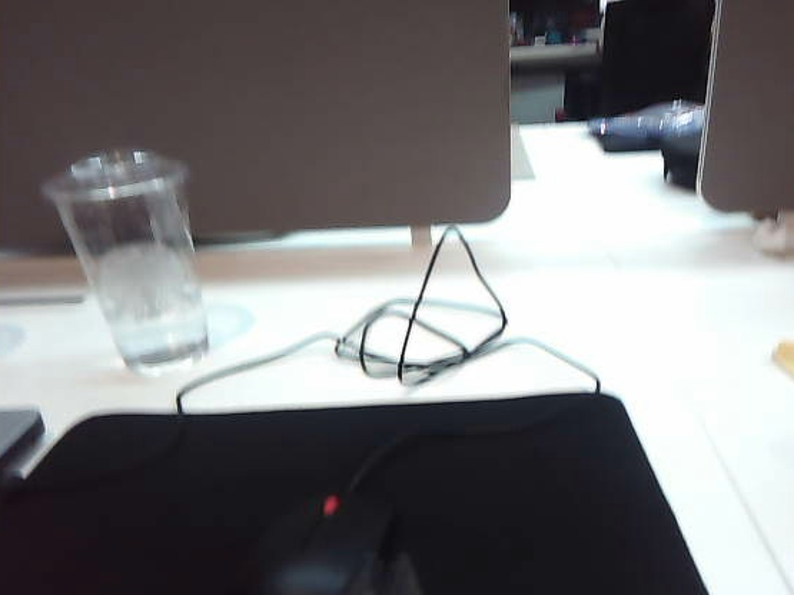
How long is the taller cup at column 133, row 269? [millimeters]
About 166 millimetres

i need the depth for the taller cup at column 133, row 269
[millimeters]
About 453 millimetres

